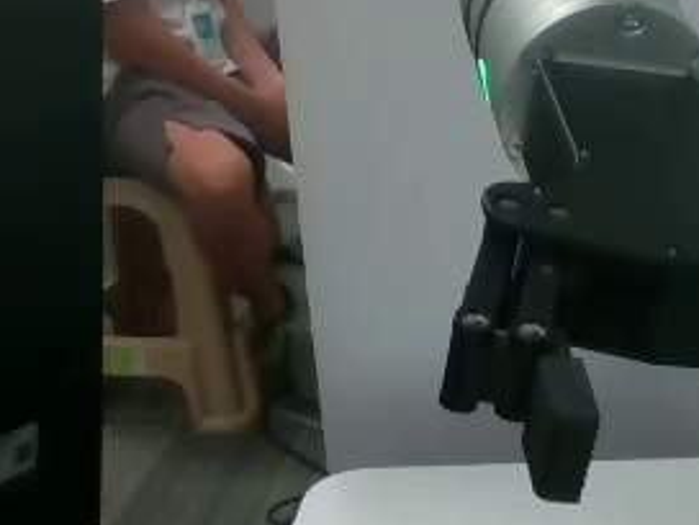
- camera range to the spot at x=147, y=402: 9ft
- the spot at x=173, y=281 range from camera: 9ft
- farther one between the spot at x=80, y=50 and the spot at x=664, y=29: the spot at x=80, y=50
